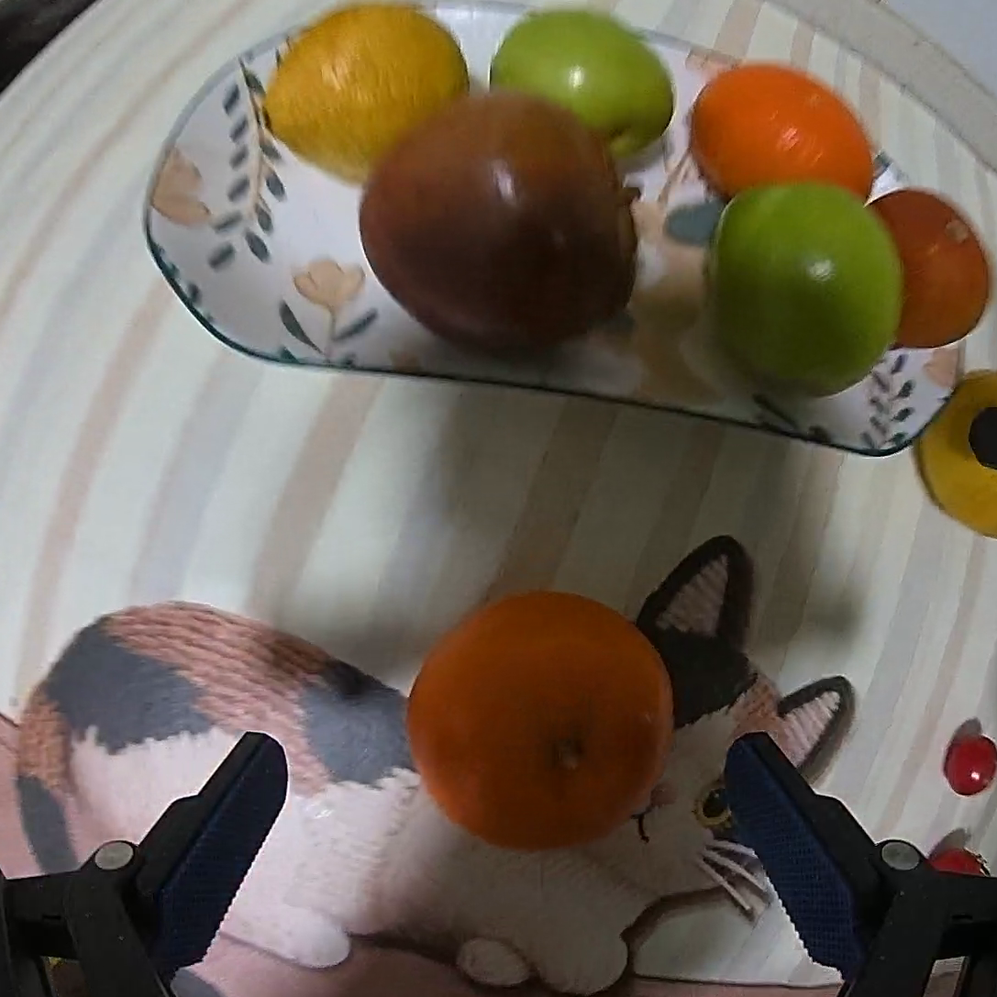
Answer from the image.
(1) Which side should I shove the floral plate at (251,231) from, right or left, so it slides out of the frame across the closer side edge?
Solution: right
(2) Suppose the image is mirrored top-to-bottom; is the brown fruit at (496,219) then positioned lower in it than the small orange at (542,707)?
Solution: yes
